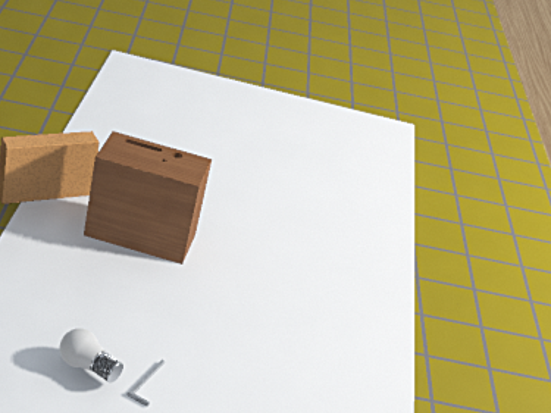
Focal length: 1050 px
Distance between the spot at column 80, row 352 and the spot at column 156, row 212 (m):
0.160 m
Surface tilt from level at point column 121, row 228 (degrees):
90 deg
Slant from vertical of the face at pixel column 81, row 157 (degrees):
0 deg
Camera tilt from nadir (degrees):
57 deg
